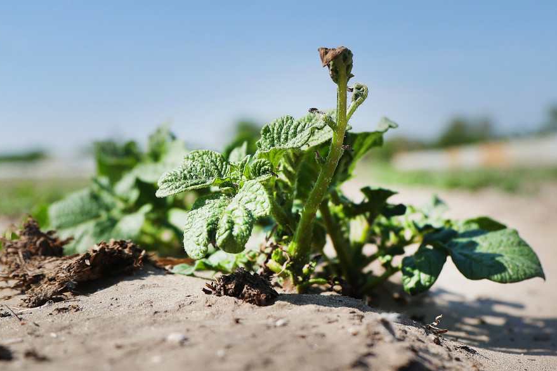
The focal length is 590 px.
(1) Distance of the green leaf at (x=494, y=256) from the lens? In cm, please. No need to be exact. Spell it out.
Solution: twenty-nine centimetres
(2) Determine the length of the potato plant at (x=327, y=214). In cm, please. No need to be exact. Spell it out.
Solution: nineteen centimetres
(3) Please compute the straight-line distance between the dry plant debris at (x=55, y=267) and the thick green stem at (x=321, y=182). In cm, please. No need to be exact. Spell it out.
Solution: fourteen centimetres
